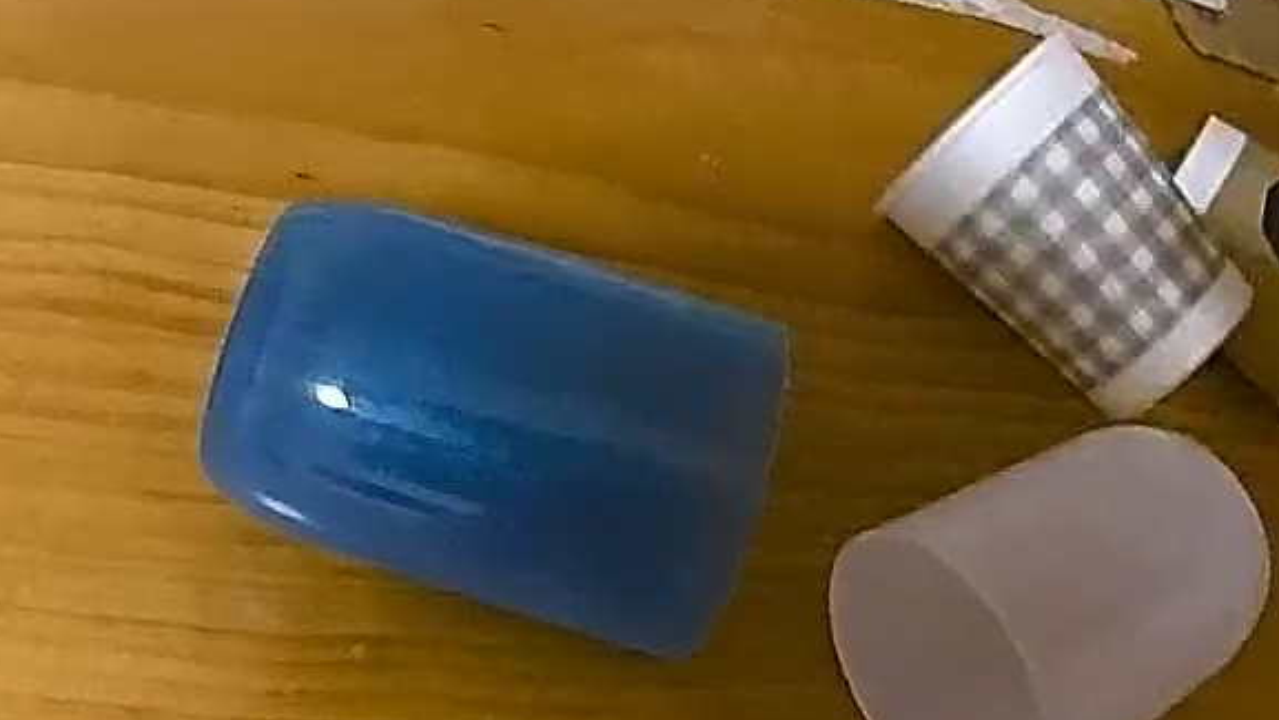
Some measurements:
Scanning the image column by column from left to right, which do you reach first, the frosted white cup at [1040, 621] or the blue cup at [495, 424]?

The blue cup

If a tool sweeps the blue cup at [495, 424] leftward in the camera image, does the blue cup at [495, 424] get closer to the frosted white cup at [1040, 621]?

No

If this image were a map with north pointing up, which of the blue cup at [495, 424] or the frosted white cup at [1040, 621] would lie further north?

The blue cup

